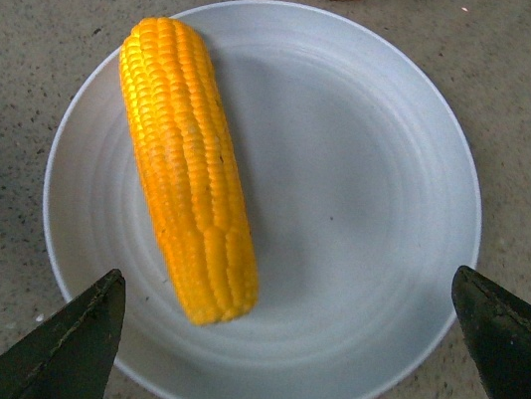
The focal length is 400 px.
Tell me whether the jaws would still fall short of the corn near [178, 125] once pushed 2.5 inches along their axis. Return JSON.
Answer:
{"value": true}
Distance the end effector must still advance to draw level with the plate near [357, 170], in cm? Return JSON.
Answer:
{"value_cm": 13.3}
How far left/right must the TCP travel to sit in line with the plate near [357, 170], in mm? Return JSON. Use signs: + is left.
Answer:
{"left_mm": -52}
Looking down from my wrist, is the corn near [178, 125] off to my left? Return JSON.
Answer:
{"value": true}
